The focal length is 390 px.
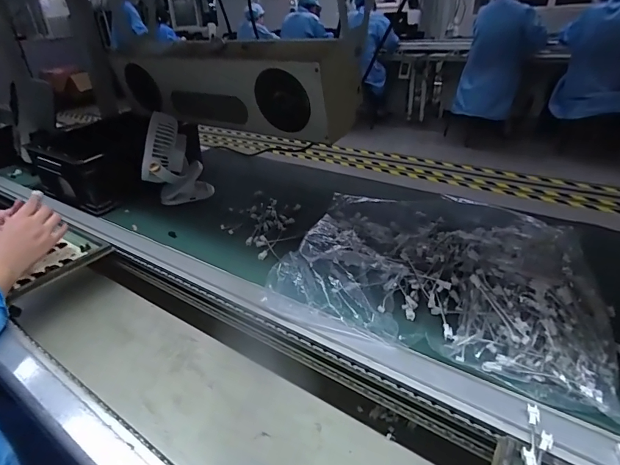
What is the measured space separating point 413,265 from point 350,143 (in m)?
2.423

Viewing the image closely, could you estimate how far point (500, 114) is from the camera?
2.631 m

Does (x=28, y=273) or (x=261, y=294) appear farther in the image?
(x=28, y=273)

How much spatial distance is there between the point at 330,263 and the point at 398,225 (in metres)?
0.199

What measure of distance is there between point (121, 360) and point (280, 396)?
0.257 metres

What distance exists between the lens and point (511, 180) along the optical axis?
2318mm

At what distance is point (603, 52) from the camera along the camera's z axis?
224.9 cm

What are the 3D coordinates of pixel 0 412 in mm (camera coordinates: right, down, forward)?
(-504, 294, 597)

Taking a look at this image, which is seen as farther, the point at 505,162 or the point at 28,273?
the point at 505,162

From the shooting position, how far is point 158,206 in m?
0.848

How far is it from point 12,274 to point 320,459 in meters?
0.528

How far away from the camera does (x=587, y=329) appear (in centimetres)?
45.8

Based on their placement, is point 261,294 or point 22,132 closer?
point 261,294

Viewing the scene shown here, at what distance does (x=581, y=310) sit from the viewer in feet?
1.520

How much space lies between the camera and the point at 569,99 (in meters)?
2.446

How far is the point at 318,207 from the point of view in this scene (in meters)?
0.781

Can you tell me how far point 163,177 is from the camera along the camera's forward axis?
783mm

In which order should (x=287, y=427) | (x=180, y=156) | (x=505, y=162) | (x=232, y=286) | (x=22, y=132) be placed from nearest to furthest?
(x=287, y=427)
(x=232, y=286)
(x=180, y=156)
(x=22, y=132)
(x=505, y=162)

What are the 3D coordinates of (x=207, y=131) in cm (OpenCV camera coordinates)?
(-39.5, -38.7, 147.4)

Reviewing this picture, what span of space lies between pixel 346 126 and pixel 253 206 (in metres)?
0.240

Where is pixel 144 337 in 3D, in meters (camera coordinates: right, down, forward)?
(-0.284, 0.180, 0.649)

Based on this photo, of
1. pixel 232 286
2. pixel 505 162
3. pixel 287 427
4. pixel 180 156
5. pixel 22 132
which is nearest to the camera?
pixel 287 427

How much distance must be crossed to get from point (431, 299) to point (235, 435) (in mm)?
313
